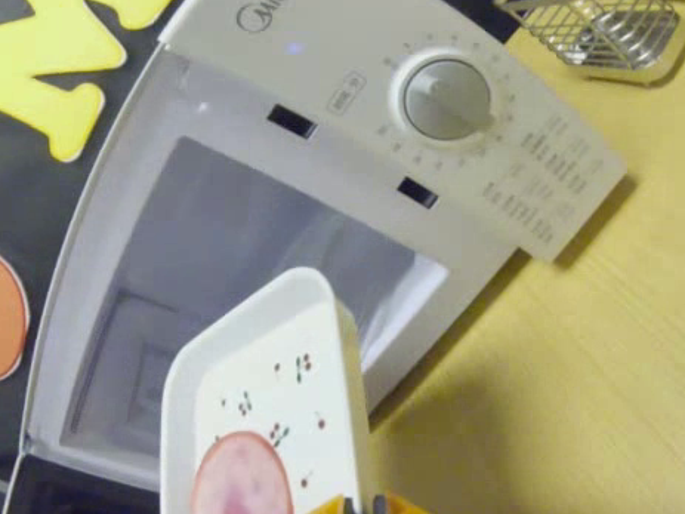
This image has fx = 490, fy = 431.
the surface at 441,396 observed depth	29 cm
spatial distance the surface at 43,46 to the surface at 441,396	66 cm
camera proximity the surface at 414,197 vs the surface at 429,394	the surface at 414,197
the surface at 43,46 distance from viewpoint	48 cm
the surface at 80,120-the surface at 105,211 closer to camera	the surface at 105,211
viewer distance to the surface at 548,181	22 cm
